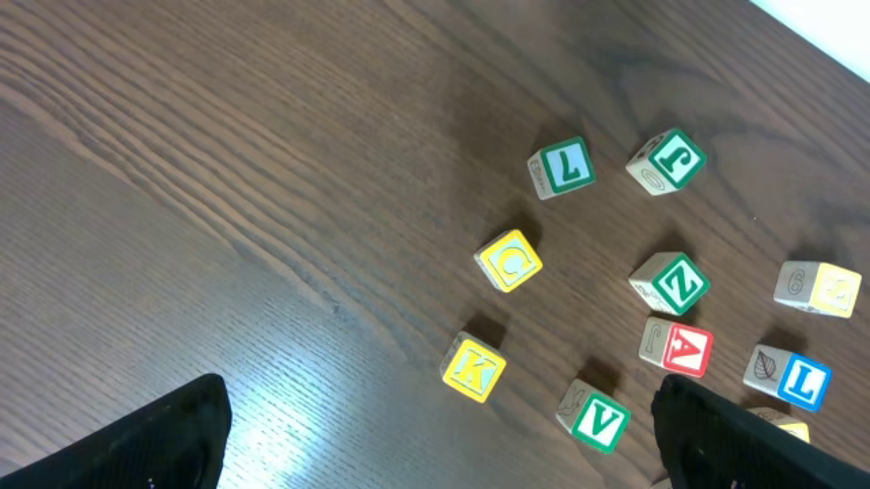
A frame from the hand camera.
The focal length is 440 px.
Question: In a top-to-bottom list of what's in the photo, would the yellow-faced cube at pixel (509,260) be placed ahead of the light-wood cube at pixel (560,163)?
Answer: no

Question: Which of the yellow-faced cube at pixel (509,260) or the light-wood cube at pixel (560,163) has the larger y coordinate if y increases upward in the image?
Answer: the light-wood cube

